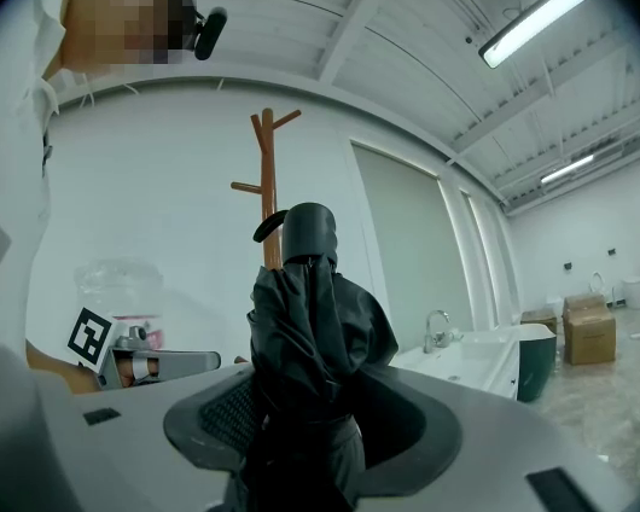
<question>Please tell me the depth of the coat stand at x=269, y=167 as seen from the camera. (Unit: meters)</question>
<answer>The camera is 0.396 meters from the coat stand at x=269, y=167.</answer>
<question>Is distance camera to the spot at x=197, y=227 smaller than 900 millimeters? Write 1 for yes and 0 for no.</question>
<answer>1</answer>
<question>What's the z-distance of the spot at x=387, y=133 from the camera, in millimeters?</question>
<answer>Close to 1589 millimeters.</answer>
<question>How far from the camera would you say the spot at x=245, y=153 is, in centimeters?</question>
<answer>It's roughly 87.7 centimeters from the lens.</answer>
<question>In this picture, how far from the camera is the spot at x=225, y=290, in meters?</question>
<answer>That's 0.655 meters.</answer>
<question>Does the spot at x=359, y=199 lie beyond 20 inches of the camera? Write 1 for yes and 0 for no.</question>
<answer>1</answer>
